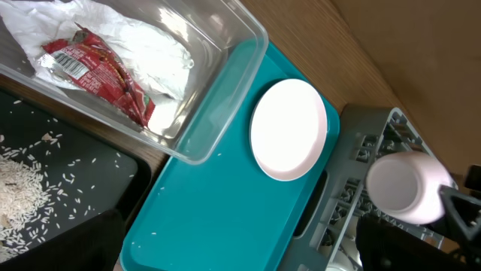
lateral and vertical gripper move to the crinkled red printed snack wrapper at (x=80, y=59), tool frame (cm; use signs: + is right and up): (-16.0, 3.5)
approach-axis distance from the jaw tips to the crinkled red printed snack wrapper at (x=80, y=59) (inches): 7.1
